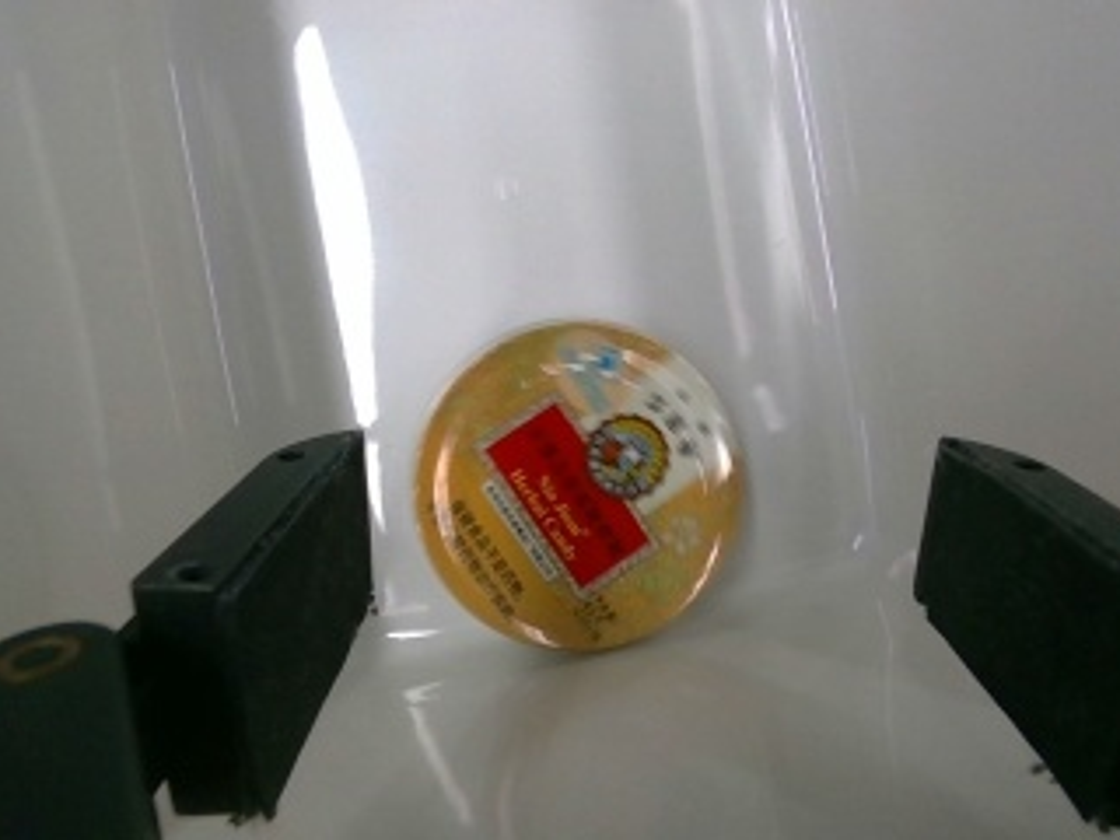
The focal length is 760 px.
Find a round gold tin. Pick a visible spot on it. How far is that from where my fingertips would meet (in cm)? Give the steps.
Where the fingertips would meet: at (629, 463), depth ≈ 11.2 cm
Round gold tin: at (582, 484), depth ≈ 19.1 cm
Forward = object depth − fingertip depth = 19.1 − 11.2 = 7.9 cm
Right of the fingertips ≈ -0.5 cm
Down from the fingertips ≈ 1.0 cm
Distance = √(forward² + right² + down²) = √(7.9² + (-0.5)² + 1.0²) = 8.0 cm
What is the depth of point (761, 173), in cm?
19.5
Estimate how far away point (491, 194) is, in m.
0.193
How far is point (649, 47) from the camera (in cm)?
19.2
